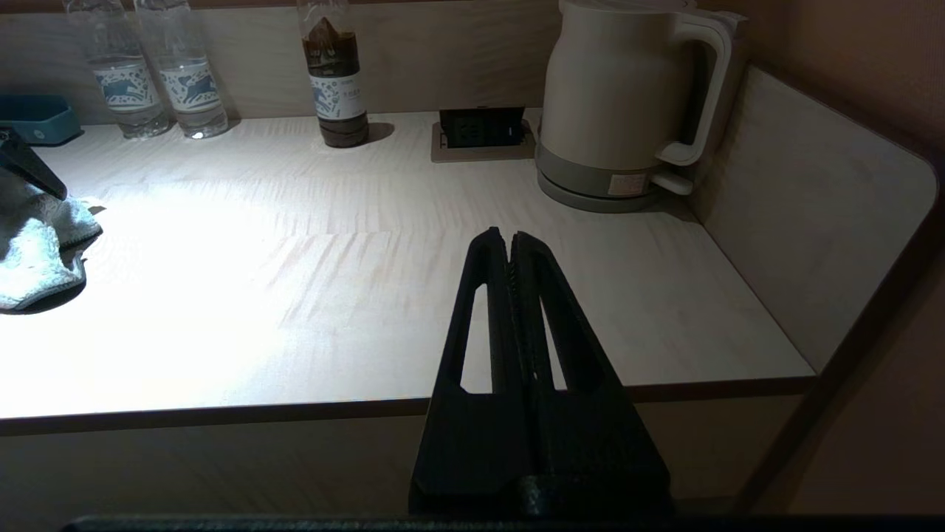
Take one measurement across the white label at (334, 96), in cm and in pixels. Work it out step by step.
Physical size ~ 5.6 cm
Opposite edges: (315, 99), (360, 92)
Size in pixels = sqrt((360 - 315)**2 + (99 - 92)**2) = 46 px
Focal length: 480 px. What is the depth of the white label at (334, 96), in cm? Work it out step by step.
Distance from the camera = focal length * physical size / size in pixels = 480 * 5.6 / 46 = 58.4 cm
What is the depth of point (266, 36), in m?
0.645
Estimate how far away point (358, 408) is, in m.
0.324
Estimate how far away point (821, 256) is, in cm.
33.3
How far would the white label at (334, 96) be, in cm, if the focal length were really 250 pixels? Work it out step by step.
Distance from the camera = focal length * physical size / size in pixels = 250 * 5.6 / 46 = 30.4 cm
